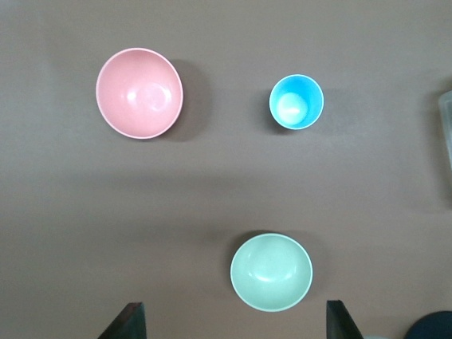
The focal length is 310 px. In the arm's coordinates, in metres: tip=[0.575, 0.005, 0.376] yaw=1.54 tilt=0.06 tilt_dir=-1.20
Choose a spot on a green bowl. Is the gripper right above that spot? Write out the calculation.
Green bowl: pixel (272, 266)
Going straight down, the gripper lands at: (261, 196)
Error right in the image ~ 0.019 m
Error up in the image ~ -0.126 m
Image right, in the arm's axes = (cos(yaw), sin(yaw)) = (cos(1.54), sin(1.54)) = (0.031, 1.000)
Image up, in the arm's axes = (-sin(yaw), cos(yaw)) = (-1.000, 0.031)
Move = error right * image right + error up * image up = 0.019 * (0.031, 1.000) + (-0.126) * (-1.000, 0.031) = (0.127, 0.015) m
Goal = tip + move = (0.575, 0.005) + (0.127, 0.015) = (0.702, 0.020) m
Length of the move = sqrt(0.127**2 + 0.015**2) = 0.128 m
Lined up (within 0.02 m)? 0.128 >= 0.02, so no
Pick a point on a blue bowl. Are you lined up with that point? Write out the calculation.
Blue bowl: pixel (296, 99)
Going straight down, the gripper lands at: (261, 196)
Error right in the image ~ 0.060 m
Error up in the image ~ 0.162 m
Image right, in the arm's axes = (cos(yaw), sin(yaw)) = (cos(1.54), sin(1.54)) = (0.031, 1.000)
Image up, in the arm's axes = (-sin(yaw), cos(yaw)) = (-1.000, 0.031)
Move = error right * image right + error up * image up = 0.060 * (0.031, 1.000) + 0.162 * (-1.000, 0.031) = (-0.160, 0.065) m
Goal = tip + move = (0.575, 0.005) + (-0.160, 0.065) = (0.415, 0.070) m
Length of the move = sqrt((-0.160)**2 + 0.065**2) = 0.173 m
Lined up (within 0.02 m)? 0.173 >= 0.02, so no
